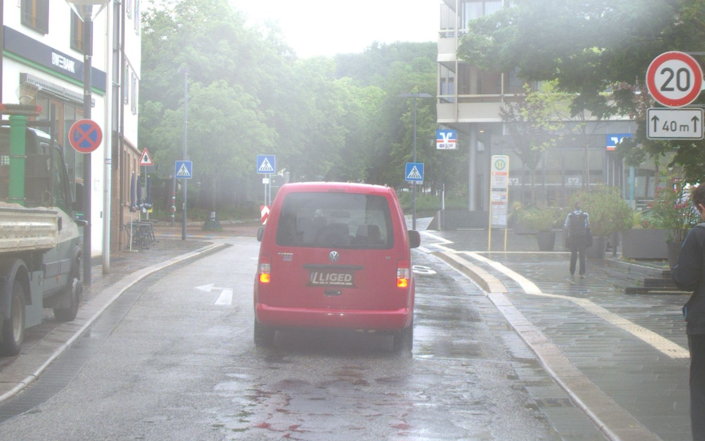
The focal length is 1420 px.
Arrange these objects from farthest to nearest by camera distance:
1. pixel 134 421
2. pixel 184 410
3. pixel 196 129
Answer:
1. pixel 196 129
2. pixel 184 410
3. pixel 134 421

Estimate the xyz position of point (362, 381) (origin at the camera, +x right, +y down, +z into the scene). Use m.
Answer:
(0.10, 1.59, 14.18)

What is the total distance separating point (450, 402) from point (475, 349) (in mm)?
2361

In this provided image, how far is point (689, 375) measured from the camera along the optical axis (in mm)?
8035

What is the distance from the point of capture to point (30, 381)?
12.1m

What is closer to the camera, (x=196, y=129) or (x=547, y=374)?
(x=547, y=374)

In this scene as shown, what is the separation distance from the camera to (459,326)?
47.7ft

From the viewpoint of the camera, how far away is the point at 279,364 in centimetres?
1414

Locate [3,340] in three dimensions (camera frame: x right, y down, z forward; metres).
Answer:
(-3.21, 1.10, 13.12)

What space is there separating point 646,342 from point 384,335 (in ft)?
12.0

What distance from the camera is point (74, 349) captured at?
48.0 ft

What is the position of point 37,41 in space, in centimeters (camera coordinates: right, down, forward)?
(-636, -359, 2874)

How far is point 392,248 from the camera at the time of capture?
1451 centimetres

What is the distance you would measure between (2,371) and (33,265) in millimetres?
1512

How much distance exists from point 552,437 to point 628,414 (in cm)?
123

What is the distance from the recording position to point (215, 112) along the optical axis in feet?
197

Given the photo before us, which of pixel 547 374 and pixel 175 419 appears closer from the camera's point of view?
pixel 175 419

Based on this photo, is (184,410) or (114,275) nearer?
(184,410)

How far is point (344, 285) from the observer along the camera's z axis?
47.2ft

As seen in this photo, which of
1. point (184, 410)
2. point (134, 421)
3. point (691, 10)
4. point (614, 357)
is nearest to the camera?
point (134, 421)

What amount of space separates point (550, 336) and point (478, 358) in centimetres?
286

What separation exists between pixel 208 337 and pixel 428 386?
314 centimetres

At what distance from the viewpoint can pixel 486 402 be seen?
459 inches
